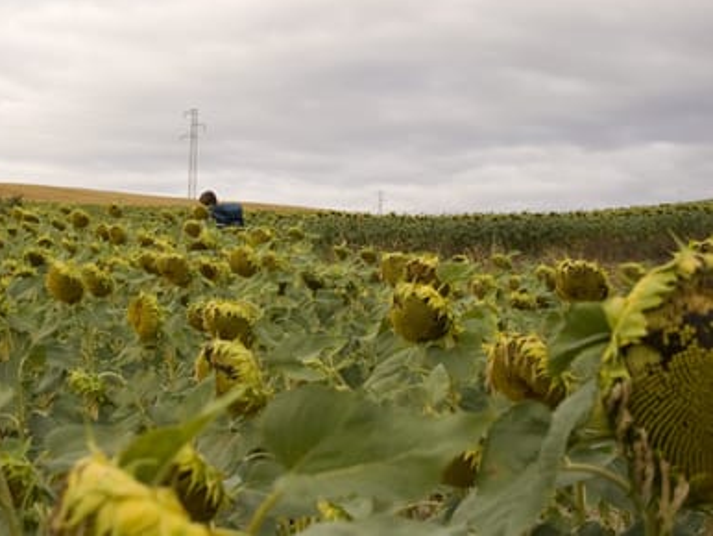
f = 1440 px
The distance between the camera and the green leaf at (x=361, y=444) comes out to 1.54 metres.
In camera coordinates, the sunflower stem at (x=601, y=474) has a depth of 1.62 metres.
